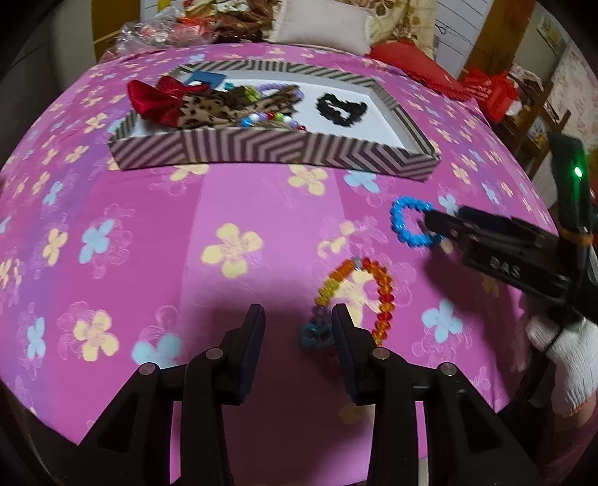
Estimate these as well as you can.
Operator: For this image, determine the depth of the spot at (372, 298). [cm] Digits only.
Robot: 15.1
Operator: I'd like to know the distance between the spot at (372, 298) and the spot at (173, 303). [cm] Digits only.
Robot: 13.2
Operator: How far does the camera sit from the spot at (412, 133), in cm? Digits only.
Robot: 23.7
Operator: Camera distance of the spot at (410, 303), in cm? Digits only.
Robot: 15.4
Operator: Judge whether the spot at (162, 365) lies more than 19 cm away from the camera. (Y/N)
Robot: N
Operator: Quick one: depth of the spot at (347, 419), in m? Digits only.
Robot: 0.110
